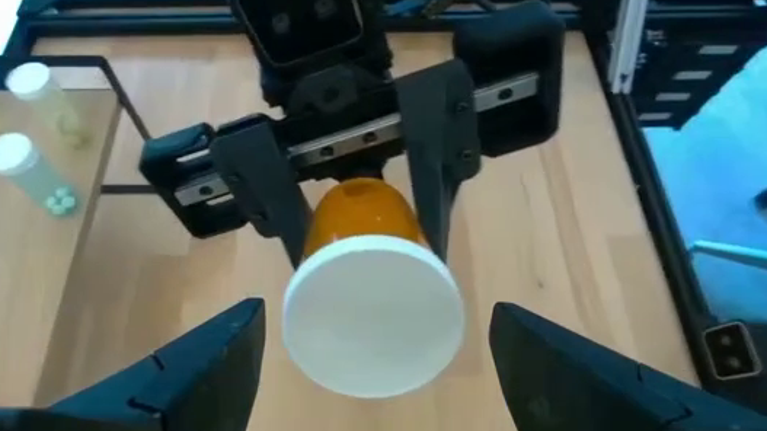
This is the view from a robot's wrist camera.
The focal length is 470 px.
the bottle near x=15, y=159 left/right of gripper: left
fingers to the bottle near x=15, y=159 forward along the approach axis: 176mm
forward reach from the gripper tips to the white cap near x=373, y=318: 6mm
